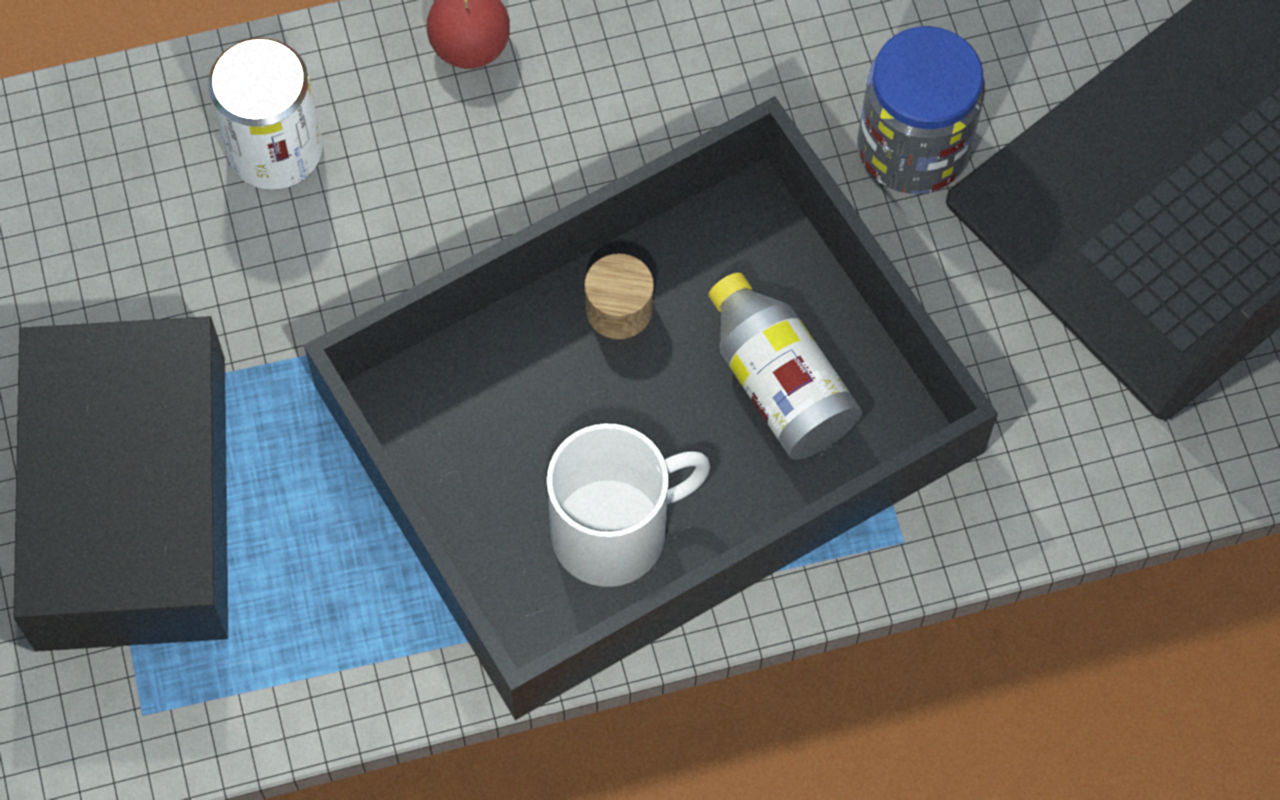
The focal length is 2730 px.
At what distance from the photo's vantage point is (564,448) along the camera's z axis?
74.63 inches

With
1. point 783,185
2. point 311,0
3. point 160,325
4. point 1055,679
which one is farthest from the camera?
point 311,0

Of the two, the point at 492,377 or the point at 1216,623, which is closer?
the point at 492,377

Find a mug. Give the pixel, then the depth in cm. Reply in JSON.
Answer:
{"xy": [613, 499], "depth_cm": 198.8}

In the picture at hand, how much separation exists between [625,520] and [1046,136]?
0.45 metres

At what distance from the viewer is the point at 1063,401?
2029 millimetres

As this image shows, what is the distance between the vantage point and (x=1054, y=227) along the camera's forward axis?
207.2 centimetres

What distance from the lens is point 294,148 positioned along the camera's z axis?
2.04m

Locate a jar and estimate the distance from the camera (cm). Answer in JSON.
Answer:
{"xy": [921, 110], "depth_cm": 199.2}

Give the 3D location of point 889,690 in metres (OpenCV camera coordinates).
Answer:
(0.245, 0.285, 2.677)

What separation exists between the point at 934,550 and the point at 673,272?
291 millimetres

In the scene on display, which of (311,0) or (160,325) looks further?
(311,0)

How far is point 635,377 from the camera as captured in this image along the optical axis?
203.0 centimetres

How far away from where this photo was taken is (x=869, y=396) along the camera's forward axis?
2.03m

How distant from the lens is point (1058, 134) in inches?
82.79

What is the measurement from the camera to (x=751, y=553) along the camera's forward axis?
1.90 meters

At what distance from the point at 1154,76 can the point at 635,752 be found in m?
0.89

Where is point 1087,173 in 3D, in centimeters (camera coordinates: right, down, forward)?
(34.3, -17.4, 209.0)

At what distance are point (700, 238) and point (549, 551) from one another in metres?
0.28
